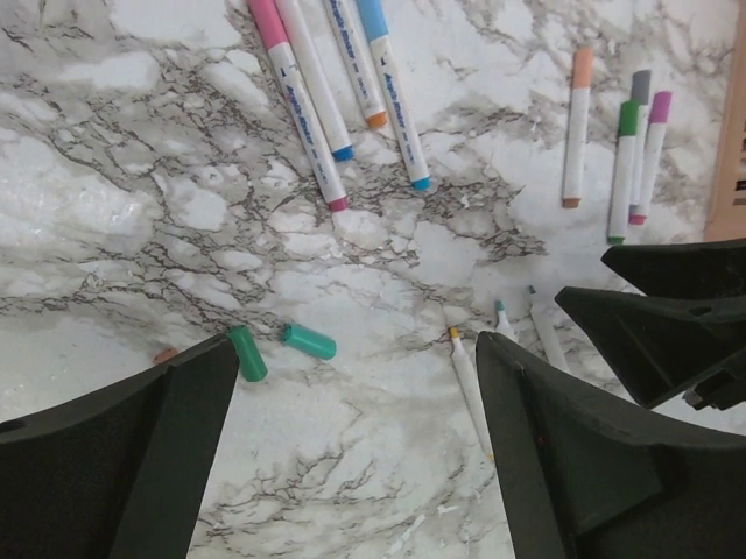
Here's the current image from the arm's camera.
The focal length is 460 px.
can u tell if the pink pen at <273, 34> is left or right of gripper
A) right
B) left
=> B) left
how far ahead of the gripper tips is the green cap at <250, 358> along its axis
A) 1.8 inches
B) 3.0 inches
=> A) 1.8 inches
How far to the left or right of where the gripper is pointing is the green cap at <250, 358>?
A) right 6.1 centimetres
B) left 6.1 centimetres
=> B) left 6.1 centimetres
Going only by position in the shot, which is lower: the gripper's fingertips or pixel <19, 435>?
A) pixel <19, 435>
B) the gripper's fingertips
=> A) pixel <19, 435>
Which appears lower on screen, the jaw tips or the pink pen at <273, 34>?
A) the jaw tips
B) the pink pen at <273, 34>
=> A) the jaw tips
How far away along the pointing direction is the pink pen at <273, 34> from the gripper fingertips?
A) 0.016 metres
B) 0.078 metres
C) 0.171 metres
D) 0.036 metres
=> C) 0.171 metres
